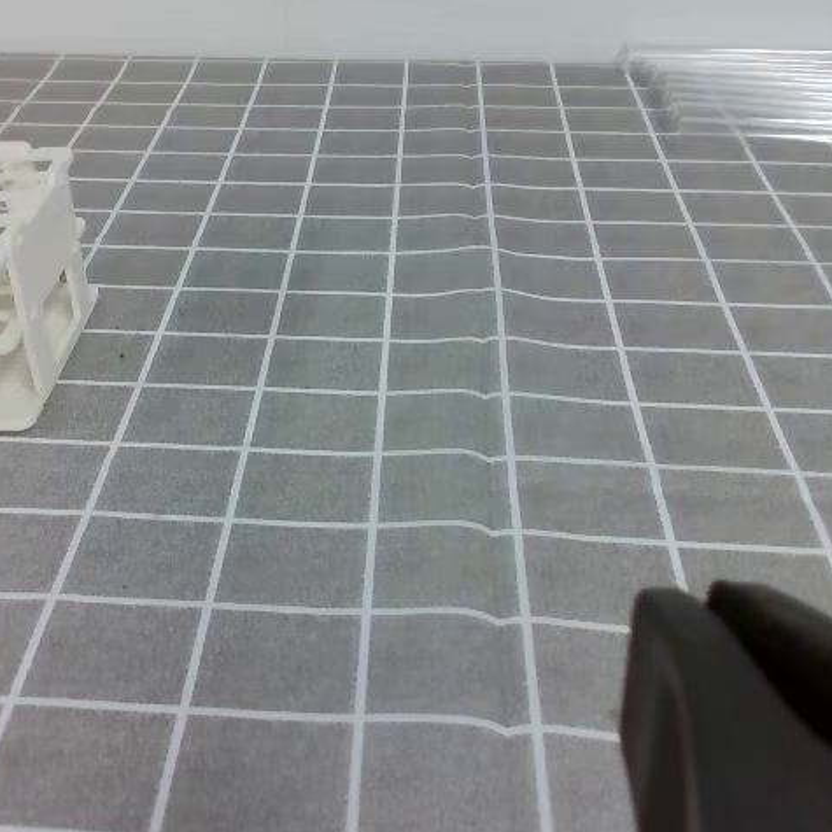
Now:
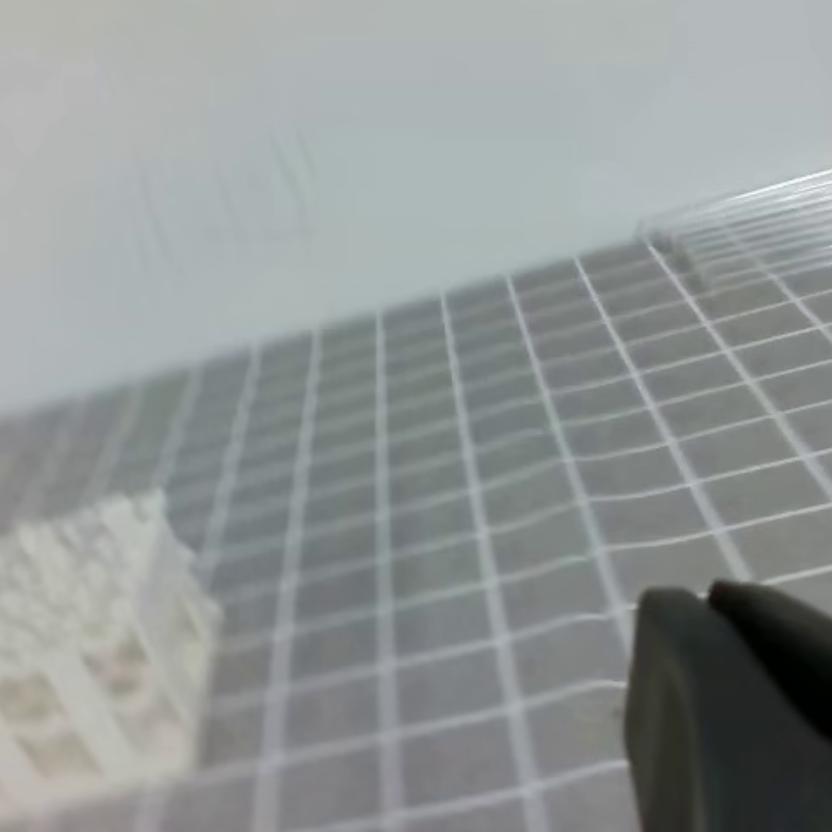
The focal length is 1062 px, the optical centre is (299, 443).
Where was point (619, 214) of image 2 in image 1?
[609, 34]
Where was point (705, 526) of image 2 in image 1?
[609, 342]
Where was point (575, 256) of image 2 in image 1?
[551, 63]
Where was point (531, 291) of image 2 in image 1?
[498, 85]
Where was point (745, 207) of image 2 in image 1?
[731, 67]
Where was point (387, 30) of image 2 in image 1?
out of view
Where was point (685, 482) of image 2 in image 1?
[602, 298]
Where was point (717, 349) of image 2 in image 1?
[667, 187]
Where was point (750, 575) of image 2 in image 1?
[641, 397]
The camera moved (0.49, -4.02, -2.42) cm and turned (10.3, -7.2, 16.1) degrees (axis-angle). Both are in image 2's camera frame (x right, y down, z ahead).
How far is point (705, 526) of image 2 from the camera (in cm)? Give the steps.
In image 1: (609, 342)
Lens distortion: small
Without the rotation = (609, 342) rotated by (-10.3, 7.2, -16.1) degrees = (740, 427)
Shift in y = 427 − 526 = -99 px
Pixels from centre = 427 − 443 = -16 px
Depth = (focal length × move down − pixels from centre × move ahead) ÷ shift = (1062 × (-4.02) − (-16) × (-2.42)) ÷ (-99) = (-4269.24 − 38.72) ÷ (-99) = -4307.96 ÷ (-99) = 43.5 cm
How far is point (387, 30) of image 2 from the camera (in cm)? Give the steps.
In image 1: out of view, so can't triangulate
Depth by eye ≈ 69.0 cm
